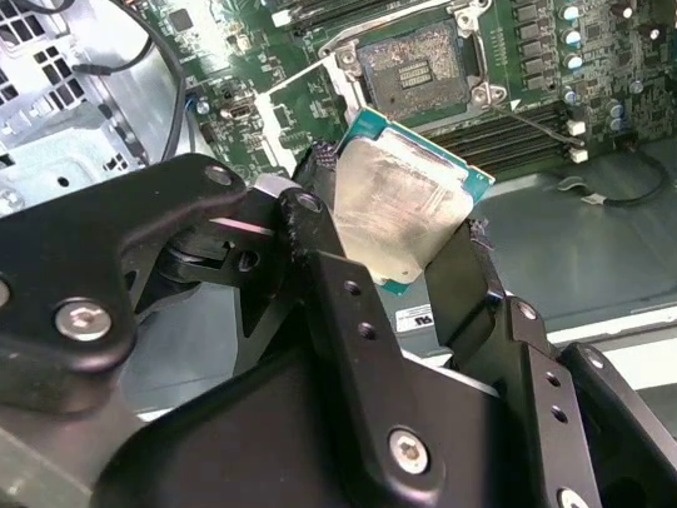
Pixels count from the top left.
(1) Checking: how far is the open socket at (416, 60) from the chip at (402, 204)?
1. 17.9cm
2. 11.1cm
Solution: 1.
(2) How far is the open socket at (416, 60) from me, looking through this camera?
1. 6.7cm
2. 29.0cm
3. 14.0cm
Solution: 2.
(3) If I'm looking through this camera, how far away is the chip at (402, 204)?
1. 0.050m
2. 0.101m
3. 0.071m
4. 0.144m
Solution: 4.
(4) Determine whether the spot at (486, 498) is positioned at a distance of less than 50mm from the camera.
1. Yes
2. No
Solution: 2.
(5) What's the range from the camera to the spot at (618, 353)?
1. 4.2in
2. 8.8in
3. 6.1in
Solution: 2.
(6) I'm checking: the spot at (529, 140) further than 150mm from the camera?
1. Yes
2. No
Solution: 1.
